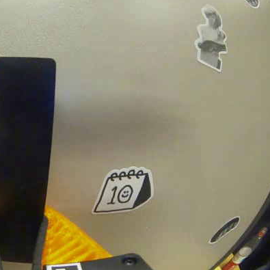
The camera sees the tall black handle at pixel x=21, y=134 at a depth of 10.1 centimeters.
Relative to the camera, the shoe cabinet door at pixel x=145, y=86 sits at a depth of 15.5 centimeters.
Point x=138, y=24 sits 14.7 centimeters from the camera.
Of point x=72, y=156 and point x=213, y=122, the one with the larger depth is point x=213, y=122.
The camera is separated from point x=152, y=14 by 14.9 centimeters.
